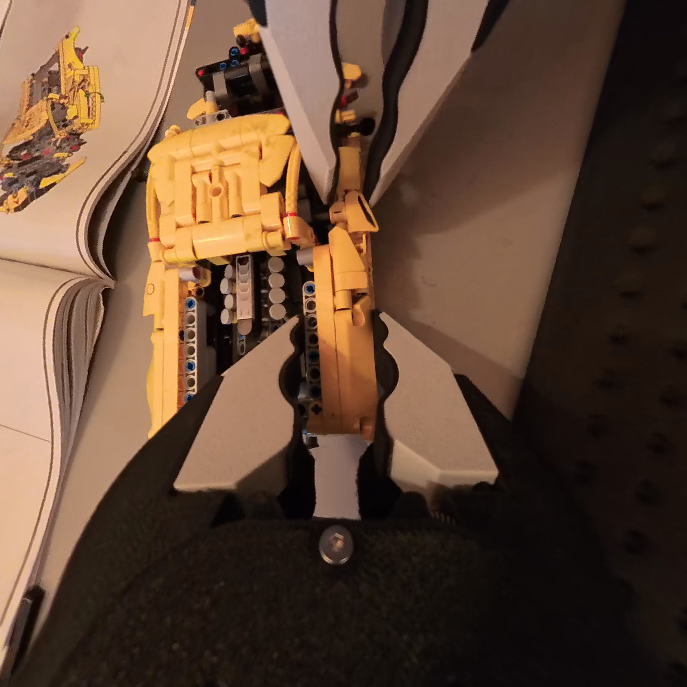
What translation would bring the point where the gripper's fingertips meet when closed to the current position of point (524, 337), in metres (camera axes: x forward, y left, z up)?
(0.004, -0.098, -0.011)

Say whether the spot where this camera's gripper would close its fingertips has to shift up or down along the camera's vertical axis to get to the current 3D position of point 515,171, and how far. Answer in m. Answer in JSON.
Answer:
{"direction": "up", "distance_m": 0.085}

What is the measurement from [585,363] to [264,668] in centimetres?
15.9

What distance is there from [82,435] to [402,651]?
25.2cm

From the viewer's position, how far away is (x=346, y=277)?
0.129m

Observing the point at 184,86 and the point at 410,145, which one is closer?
the point at 410,145

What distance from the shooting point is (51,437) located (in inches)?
7.66

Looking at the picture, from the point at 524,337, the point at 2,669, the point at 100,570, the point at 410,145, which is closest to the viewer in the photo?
the point at 100,570

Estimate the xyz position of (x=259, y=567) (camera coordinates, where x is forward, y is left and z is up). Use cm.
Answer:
(4.7, 1.4, -3.6)

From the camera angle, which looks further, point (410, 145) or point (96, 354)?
point (96, 354)

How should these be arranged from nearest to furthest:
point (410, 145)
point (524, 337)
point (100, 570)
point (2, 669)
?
point (100, 570)
point (410, 145)
point (524, 337)
point (2, 669)

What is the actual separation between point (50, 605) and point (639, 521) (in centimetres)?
34.2

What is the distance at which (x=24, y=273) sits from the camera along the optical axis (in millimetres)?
197

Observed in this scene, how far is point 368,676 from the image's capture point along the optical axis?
0.037 m

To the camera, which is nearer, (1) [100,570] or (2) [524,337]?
(1) [100,570]

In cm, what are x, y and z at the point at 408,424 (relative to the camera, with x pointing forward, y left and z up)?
(7.7, -1.7, -2.2)

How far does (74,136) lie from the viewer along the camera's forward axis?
222 millimetres

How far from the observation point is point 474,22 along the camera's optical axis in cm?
8.7

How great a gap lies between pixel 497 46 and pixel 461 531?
260mm

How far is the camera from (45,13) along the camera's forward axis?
0.255 metres

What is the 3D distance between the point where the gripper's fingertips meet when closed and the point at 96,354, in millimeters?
188

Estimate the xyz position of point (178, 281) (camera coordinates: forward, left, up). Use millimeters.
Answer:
(143, 82, 31)

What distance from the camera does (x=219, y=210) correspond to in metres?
0.124

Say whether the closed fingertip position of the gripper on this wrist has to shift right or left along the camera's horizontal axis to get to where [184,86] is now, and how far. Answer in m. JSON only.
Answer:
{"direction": "left", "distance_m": 0.121}

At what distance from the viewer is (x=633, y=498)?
0.404 ft

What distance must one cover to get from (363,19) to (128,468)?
0.288 metres

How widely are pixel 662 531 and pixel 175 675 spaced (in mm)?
178
